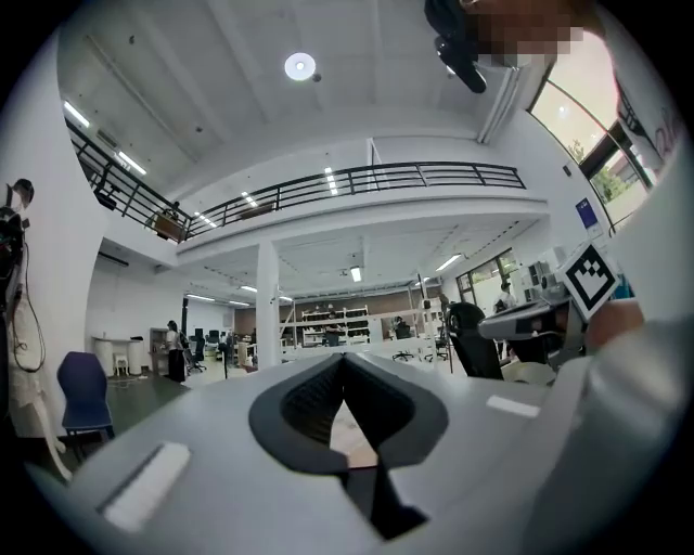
- How far away does the spot at pixel <195, 210> sit from the point where this was shot in centimetres?
= 536
- Straight-line distance, the spot at pixel <396, 348> to the spot at pixel <382, 204> in centimetres?
= 197
- Q: distance between the spot at pixel <195, 210> and the spot at pixel <381, 197> in centimetres?
= 775
- Is the spot at pixel <396, 348> farther from the camera than the spot at pixel <291, 232>? (yes/no)
= no
- Which one is closer up, the spot at pixel <308, 246> or the spot at pixel <382, 204>?
= spot at pixel <382, 204>
- I want to know how far the spot at pixel <381, 197> is from the camera. Measure in centimetres.
= 216
- From the camera, how far is the spot at pixel <318, 123> in centimetres?
= 326
